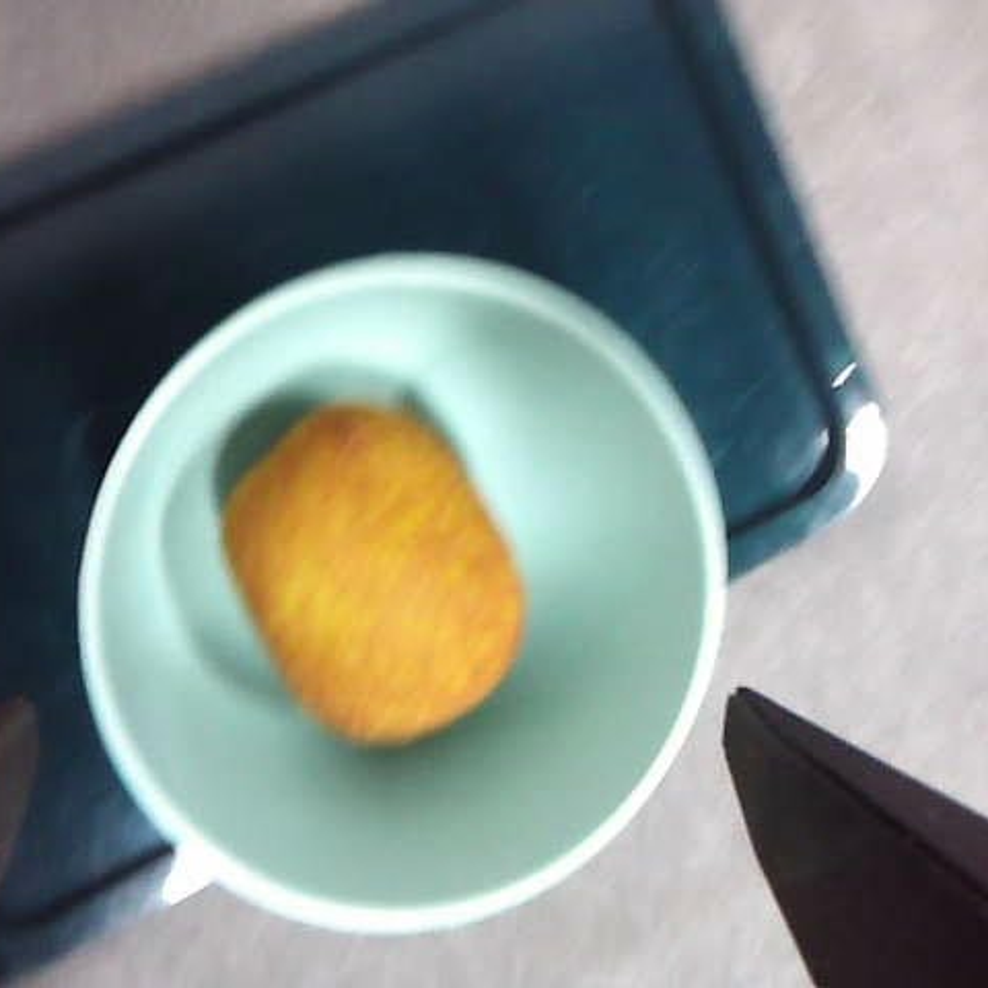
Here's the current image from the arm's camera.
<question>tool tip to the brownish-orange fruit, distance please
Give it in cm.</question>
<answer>6.4 cm, roughly.</answer>
